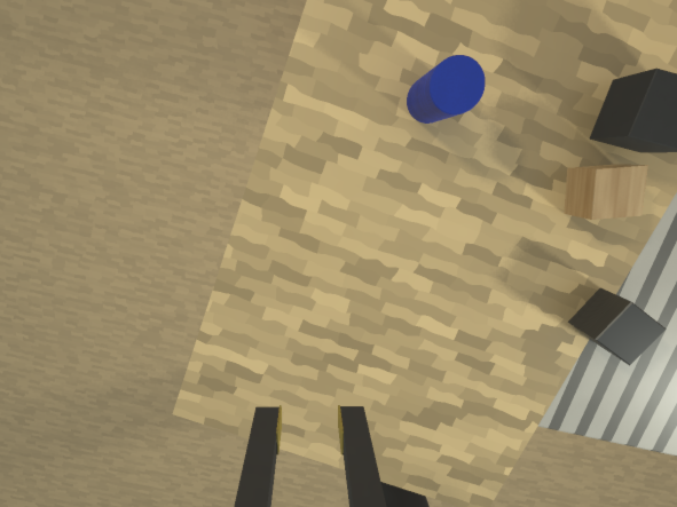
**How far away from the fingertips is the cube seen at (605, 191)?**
About 21.7 cm.

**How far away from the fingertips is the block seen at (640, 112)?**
About 23.8 cm.

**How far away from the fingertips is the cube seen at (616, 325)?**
About 21.9 cm.

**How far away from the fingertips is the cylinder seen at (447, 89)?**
About 16.7 cm.

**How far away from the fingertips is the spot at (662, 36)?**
About 30.0 cm.

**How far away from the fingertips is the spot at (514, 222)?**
About 20.0 cm.

